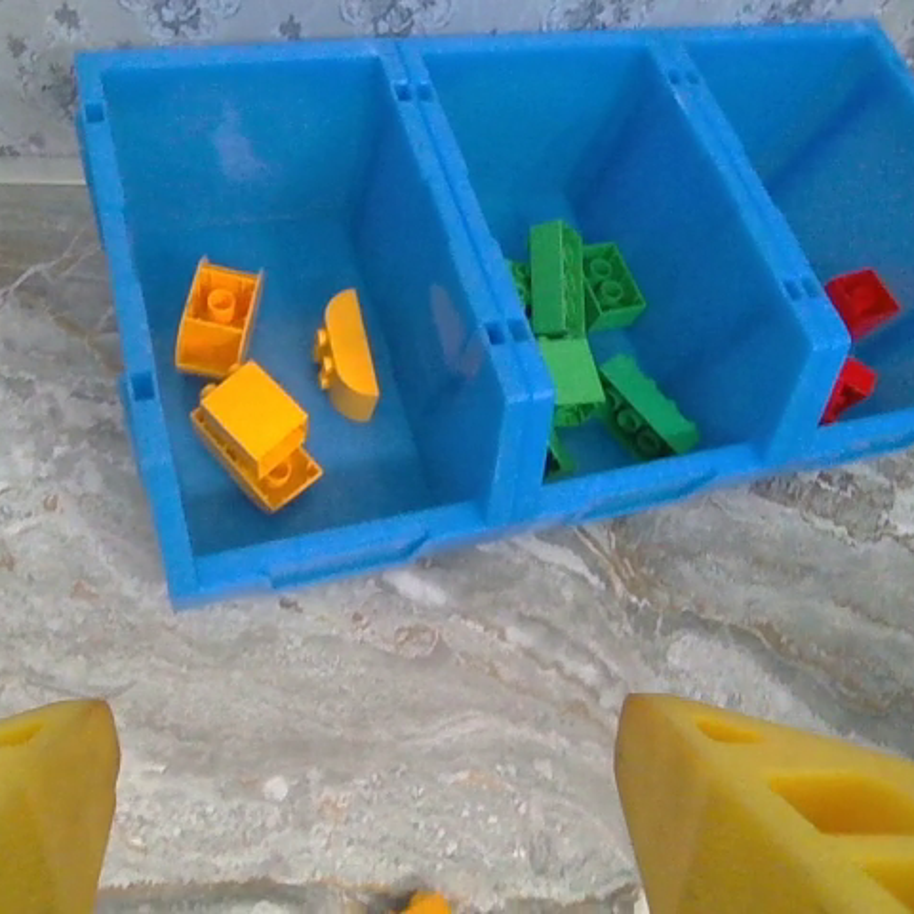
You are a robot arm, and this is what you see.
Say the depth of the blue tray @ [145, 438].
(A) 0.157 metres
(B) 0.092 metres
(C) 0.055 metres
(D) 0.266 metres
D

State whether the blue tray appears left or right of the gripper.
(A) left
(B) right
A

